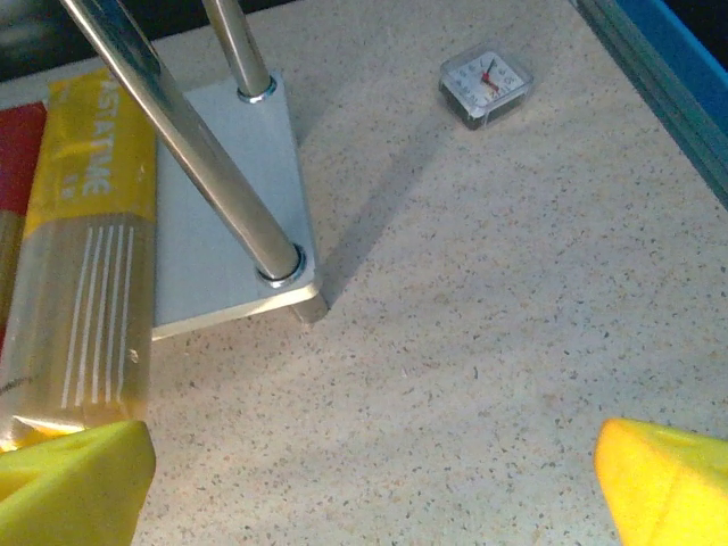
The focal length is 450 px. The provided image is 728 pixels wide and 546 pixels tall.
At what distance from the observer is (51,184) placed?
0.281m

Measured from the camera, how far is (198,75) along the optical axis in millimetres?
462

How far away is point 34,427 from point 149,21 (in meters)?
0.460

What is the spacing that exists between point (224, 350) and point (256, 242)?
0.120 metres

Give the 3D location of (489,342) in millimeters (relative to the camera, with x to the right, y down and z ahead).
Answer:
(81, 42, 289)

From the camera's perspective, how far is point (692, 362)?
266mm

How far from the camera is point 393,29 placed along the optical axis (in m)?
0.449

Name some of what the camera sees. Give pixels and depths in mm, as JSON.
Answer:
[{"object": "small clock", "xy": [486, 85], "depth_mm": 364}]

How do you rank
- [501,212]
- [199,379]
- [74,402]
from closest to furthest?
1. [74,402]
2. [199,379]
3. [501,212]

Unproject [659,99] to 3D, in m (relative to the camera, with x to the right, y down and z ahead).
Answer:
(0.243, -0.147, 0.365)

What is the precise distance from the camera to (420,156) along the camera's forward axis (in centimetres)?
36.8

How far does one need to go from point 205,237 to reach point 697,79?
0.432m

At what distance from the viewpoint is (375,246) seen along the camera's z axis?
335 mm

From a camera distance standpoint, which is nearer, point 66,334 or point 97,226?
point 66,334

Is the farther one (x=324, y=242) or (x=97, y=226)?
(x=324, y=242)

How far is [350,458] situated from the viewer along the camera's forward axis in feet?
0.884

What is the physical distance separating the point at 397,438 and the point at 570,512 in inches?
4.00

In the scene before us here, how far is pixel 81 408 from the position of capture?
0.677ft
